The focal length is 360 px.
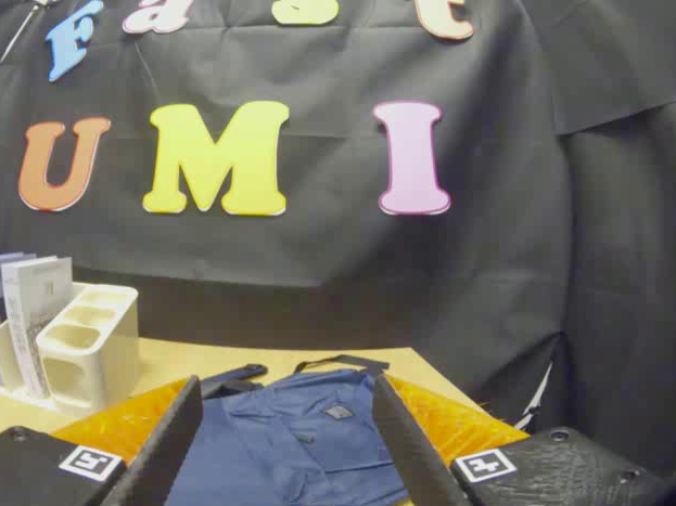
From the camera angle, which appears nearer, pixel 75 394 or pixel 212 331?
pixel 75 394

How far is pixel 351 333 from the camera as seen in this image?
813 millimetres

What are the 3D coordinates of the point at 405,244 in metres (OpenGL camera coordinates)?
(0.150, 0.023, -0.779)

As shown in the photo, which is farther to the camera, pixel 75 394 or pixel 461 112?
pixel 461 112

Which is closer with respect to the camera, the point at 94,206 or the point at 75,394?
the point at 75,394

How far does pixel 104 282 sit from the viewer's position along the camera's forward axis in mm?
731

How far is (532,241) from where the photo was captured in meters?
0.773

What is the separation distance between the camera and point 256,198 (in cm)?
76.4

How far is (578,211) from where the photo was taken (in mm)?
713

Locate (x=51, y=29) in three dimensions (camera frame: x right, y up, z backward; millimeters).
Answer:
(-886, 844, -641)

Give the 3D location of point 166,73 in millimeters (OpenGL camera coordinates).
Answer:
(-427, 540, -744)

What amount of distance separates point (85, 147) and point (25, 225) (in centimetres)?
29.8

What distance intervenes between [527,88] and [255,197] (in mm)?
776

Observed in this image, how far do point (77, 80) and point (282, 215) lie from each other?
0.763 meters

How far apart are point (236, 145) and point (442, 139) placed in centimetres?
47.3

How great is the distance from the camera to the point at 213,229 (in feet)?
2.495

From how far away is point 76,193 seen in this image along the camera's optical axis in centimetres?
72.0

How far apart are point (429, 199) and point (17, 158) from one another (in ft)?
3.624

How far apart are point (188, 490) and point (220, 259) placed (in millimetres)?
578

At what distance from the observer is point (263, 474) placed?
30.1 cm

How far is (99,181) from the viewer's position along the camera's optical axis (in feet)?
2.406
